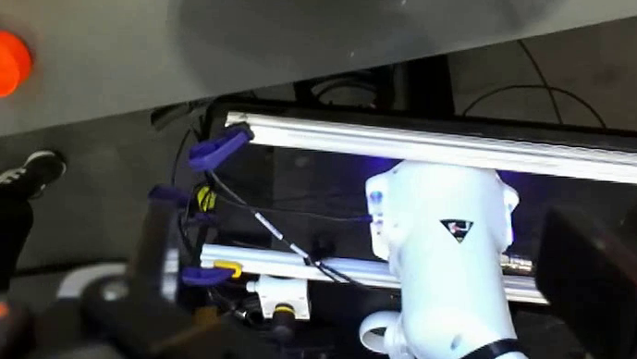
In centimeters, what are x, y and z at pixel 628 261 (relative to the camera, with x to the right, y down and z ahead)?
(5.9, 1.6, 13.9)

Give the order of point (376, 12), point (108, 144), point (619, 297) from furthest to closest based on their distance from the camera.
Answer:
point (108, 144), point (376, 12), point (619, 297)

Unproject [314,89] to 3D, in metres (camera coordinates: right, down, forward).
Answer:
(-0.007, -0.134, 1.010)

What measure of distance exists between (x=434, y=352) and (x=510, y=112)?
4.245ft

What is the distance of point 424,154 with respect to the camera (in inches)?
33.05

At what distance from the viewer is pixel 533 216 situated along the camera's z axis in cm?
92.1

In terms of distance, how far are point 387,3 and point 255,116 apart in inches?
10.41

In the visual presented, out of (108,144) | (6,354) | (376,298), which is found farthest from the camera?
(108,144)

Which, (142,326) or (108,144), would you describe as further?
(108,144)

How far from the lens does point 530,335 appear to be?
1103 mm

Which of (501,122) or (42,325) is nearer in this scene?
(42,325)

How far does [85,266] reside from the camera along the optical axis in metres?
2.804

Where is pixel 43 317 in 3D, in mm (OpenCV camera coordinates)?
(-47, 24, 112)

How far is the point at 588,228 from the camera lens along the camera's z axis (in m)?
0.152

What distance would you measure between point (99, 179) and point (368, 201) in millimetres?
1745

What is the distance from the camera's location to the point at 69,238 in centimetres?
267.7

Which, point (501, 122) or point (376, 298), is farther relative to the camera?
point (376, 298)

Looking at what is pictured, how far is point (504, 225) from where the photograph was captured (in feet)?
2.805

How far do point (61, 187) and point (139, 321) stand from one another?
254.8 cm

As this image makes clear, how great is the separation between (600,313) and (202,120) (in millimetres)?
786

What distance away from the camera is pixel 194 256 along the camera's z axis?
106.7cm

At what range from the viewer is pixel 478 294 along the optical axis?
2.469 ft

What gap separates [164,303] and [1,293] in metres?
2.223
